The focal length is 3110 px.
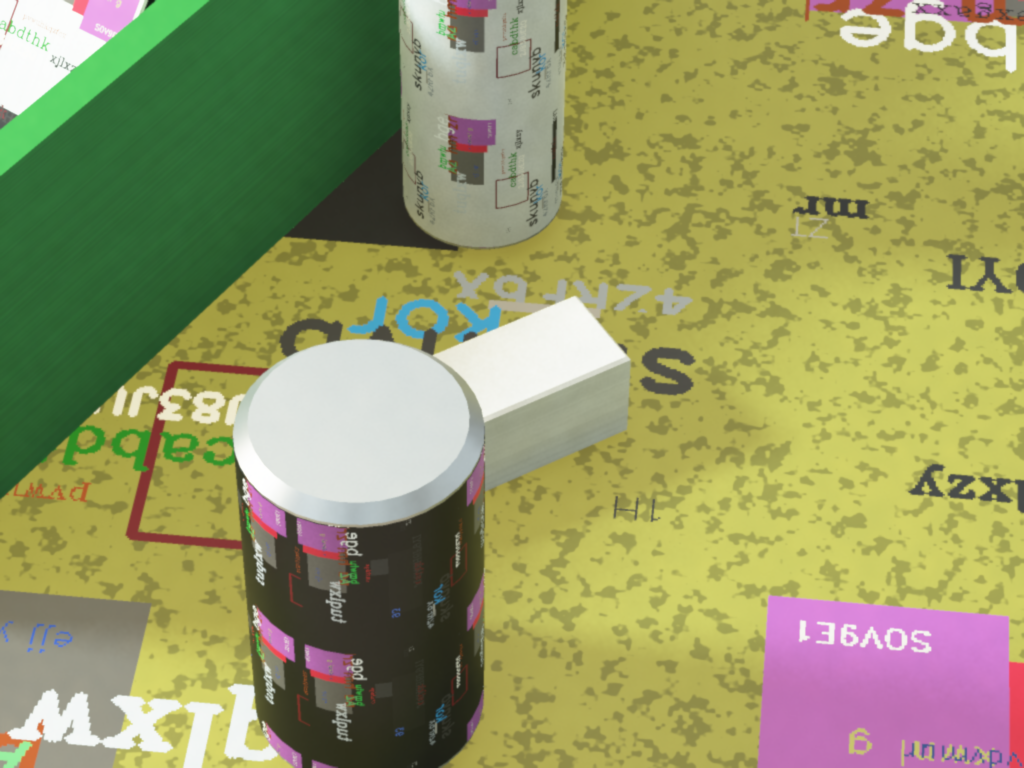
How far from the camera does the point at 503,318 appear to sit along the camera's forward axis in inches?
39.75

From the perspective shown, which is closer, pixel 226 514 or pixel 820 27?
pixel 226 514

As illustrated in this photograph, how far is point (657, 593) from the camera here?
931 millimetres

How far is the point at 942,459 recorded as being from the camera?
969 mm

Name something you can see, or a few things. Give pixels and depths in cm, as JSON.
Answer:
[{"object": "can", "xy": [363, 555], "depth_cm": 80.2}]

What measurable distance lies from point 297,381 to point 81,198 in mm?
132

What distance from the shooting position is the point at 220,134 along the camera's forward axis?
0.971 m

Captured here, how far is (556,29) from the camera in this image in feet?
3.198

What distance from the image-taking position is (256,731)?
0.894 m

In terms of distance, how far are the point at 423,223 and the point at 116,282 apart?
11.9 cm

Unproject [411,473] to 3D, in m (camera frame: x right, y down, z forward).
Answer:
(-0.026, 0.023, 0.800)

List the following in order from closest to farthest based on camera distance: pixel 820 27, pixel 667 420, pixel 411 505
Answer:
pixel 411 505, pixel 667 420, pixel 820 27

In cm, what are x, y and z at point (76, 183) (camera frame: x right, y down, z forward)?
(-12.8, -5.9, 91.4)

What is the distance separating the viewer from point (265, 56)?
97.4 cm

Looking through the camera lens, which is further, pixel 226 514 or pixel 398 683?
pixel 226 514

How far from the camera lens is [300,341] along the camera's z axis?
100.2cm

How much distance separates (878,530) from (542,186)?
0.164 m

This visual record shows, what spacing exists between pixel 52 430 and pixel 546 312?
0.516ft
